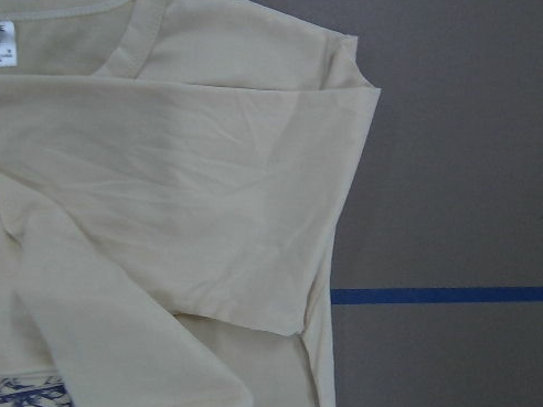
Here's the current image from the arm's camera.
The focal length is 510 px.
Q: Can you tell how far the point at <149, 68> is from the camera?
A: 30.7 cm.
Q: How far away from the viewer does the point at <391, 110> sit?
A: 33.3 cm.
Q: Range to the point at <382, 332>?
A: 33.0 cm.
